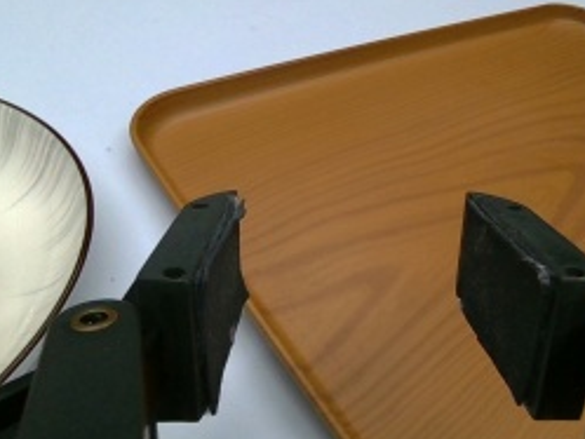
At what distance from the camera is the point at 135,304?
7.8cm

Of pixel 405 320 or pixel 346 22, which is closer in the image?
pixel 405 320

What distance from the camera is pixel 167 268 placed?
3.14 inches

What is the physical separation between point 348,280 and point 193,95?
13.1 centimetres

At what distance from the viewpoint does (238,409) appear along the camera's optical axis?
157 mm

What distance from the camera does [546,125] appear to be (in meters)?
0.287

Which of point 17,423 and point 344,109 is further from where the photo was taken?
point 344,109

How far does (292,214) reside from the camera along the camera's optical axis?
0.713 feet

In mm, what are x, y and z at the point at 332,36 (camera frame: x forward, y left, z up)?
(343, -27, 122)

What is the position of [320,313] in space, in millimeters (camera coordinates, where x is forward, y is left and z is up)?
(183, -10, -34)

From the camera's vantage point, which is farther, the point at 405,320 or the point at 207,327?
the point at 405,320

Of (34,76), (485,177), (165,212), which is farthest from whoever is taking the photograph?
(34,76)

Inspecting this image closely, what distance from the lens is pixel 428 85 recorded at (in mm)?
304

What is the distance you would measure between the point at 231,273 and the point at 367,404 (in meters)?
0.088

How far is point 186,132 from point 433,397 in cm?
16.5

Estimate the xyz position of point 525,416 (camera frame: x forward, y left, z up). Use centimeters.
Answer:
(16.1, -7.6, -6.5)

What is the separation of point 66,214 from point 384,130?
158 millimetres

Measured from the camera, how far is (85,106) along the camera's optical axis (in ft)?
0.859

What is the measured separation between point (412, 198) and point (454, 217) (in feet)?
0.068

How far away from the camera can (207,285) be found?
0.080 meters

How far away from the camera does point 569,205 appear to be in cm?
23.9

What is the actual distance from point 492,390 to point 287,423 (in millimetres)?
70

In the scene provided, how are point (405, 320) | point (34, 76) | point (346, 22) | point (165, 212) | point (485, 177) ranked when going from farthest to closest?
point (346, 22)
point (34, 76)
point (485, 177)
point (165, 212)
point (405, 320)
